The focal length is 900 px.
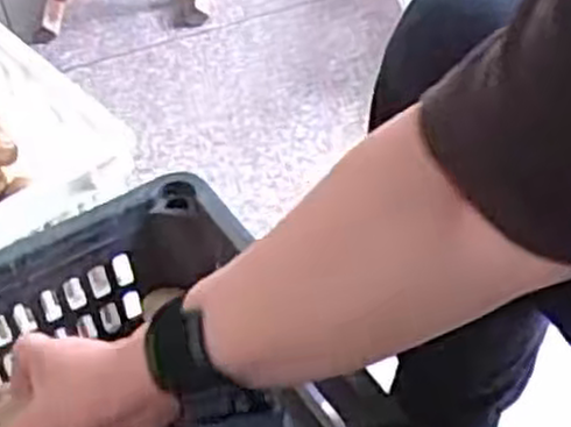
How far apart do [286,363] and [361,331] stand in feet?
0.148

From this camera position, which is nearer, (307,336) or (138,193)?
(307,336)

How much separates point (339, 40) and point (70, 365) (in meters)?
0.886

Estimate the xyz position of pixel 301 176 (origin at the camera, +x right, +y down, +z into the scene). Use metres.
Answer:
(0.018, -0.044, 1.055)

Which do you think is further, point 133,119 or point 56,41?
point 56,41

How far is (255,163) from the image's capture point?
1081mm

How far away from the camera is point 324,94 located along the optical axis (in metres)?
1.174

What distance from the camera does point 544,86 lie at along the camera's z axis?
12.41 inches

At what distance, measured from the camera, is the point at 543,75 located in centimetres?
31.2

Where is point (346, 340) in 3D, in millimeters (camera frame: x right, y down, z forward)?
(27, 56, 403)

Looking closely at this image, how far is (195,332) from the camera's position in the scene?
0.437m

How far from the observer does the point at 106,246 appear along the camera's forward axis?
0.609m

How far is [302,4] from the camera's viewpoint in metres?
1.373

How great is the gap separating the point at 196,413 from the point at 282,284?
0.094 meters

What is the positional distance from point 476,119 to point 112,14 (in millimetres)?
1185

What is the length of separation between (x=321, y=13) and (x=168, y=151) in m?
0.383

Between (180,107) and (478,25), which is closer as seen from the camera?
(478,25)

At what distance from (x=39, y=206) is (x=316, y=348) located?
1.127 ft

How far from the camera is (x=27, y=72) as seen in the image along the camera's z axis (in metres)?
0.825

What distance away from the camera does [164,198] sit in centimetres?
61.4

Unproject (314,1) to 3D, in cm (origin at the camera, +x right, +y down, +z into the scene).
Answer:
(4.4, -32.8, 138.2)

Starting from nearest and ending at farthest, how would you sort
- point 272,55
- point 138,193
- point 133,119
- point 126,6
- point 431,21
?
point 431,21 < point 138,193 < point 133,119 < point 272,55 < point 126,6

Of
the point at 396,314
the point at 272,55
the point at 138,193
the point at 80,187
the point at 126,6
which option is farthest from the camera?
the point at 126,6
